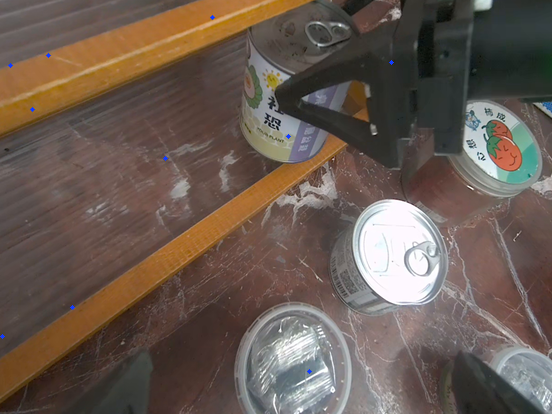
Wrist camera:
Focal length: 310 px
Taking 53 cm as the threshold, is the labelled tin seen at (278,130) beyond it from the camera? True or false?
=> False
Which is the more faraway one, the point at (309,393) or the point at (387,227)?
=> The point at (387,227), by depth.
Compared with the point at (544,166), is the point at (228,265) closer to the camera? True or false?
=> True
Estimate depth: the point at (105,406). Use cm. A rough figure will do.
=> The camera is 8 cm from the point at (105,406).
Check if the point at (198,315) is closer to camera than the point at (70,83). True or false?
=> False
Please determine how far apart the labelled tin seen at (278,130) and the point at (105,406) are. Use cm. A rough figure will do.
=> 17 cm
